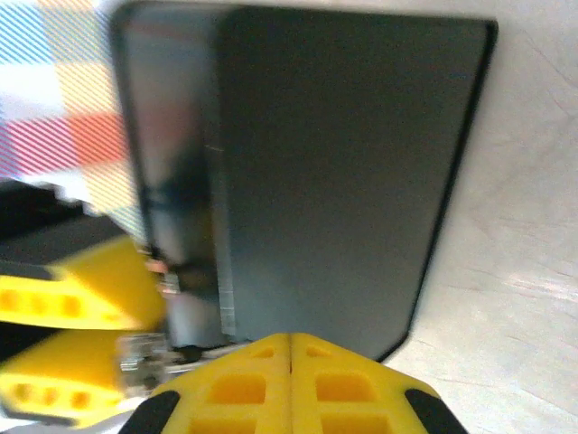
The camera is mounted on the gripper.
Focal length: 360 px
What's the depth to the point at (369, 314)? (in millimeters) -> 236 millimeters.
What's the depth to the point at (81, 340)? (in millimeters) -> 157 millimeters.
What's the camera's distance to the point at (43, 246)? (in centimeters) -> 13.3 centimeters.
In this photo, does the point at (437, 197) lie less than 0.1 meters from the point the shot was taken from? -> No.
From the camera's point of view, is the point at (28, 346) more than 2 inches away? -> Yes.
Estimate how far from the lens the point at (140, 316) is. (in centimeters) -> 12.9 centimeters.
